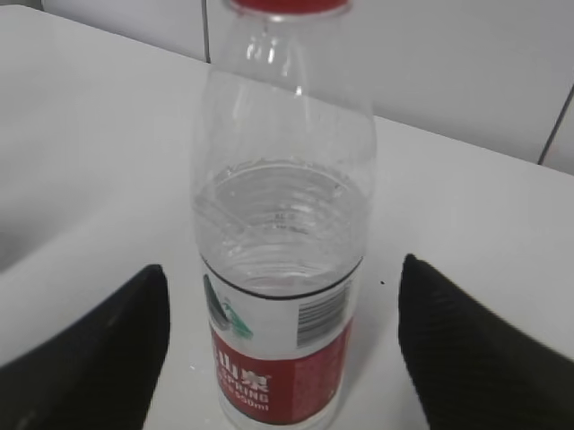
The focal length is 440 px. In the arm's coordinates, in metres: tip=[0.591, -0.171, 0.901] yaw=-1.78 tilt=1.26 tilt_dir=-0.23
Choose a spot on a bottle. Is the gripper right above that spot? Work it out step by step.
Bottle: at (280, 269)
Where the gripper would land: (269, 415)
Offset right in the picture ≈ -0.002 m
Offset up in the picture ≈ 0.012 m
Picture right, in the arm's axes = (cos(yaw), sin(yaw)) = (cos(-1.78), sin(-1.78)) = (-0.208, -0.978)
Picture up, in the arm's axes = (-sin(yaw), cos(yaw)) = (0.978, -0.208)
Move = offset right × picture right + offset up × picture up = -0.002 × (-0.208, -0.978) + 0.012 × (0.978, -0.208) = (0.012, -0.001) m
Target = tip + move = (0.591, -0.171) + (0.012, -0.001) = (0.603, -0.172) m
Length of the move = √(0.012² + (-0.001)²) = 0.012 m
Lined up (within 0.02 m)? 0.012 < 0.02, so yes
